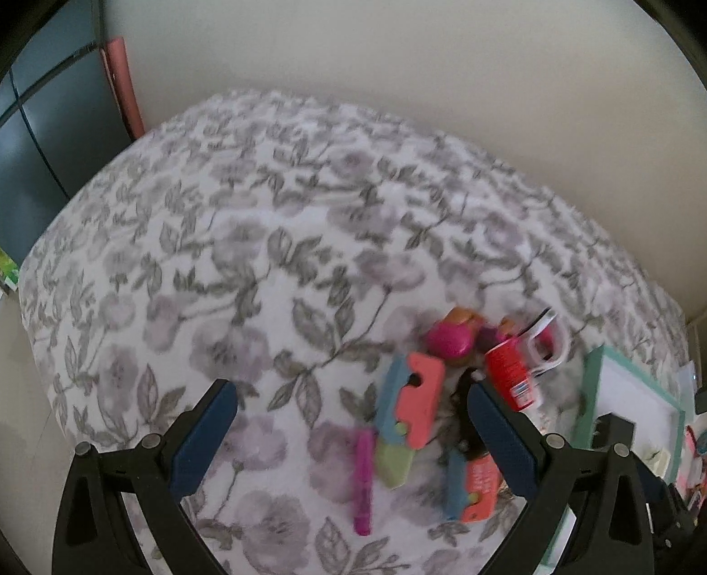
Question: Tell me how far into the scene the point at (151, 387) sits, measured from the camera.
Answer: I'd estimate 18.8cm.

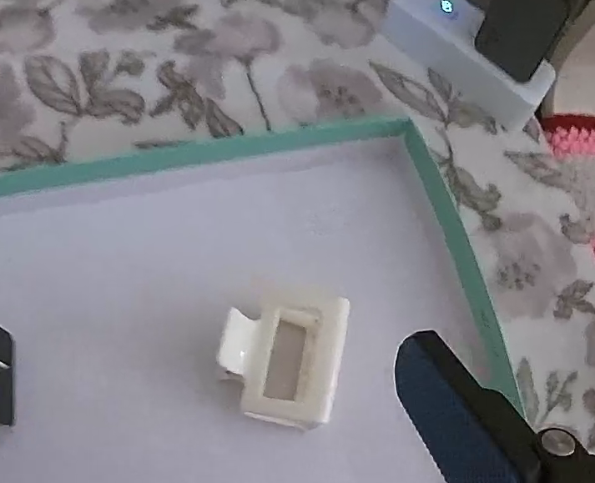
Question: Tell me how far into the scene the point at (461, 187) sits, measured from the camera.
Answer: I'd estimate 27.3cm.

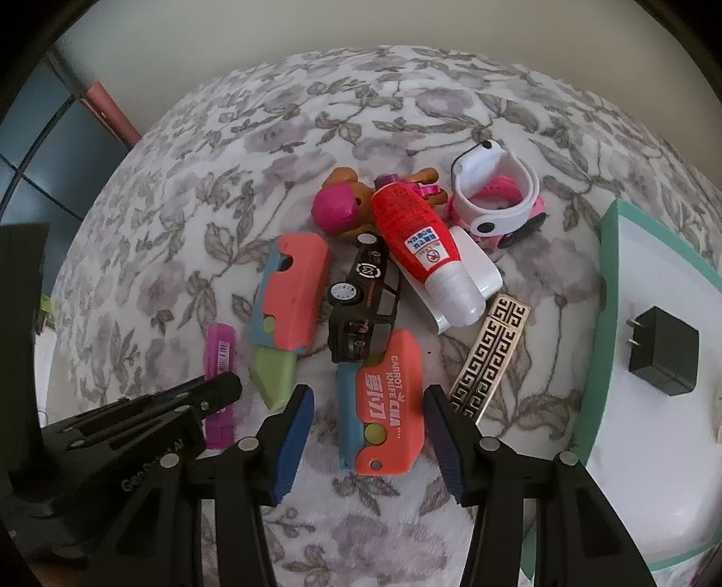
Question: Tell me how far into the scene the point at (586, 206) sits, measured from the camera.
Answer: I'd estimate 14.6cm.

